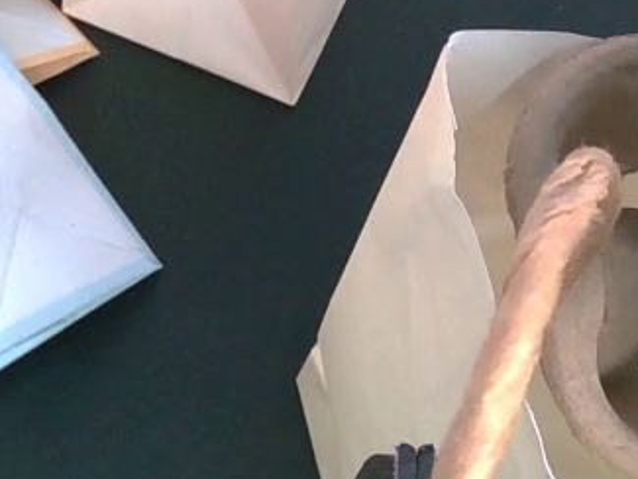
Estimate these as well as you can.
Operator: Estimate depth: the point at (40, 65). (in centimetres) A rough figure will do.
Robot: 45 cm
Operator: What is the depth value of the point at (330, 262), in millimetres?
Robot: 439 mm
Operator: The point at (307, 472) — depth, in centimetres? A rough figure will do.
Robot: 39 cm
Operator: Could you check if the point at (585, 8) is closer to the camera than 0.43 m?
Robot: no
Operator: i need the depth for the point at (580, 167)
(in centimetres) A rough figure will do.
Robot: 10 cm
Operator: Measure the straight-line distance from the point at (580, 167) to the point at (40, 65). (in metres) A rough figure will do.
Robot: 0.41 m
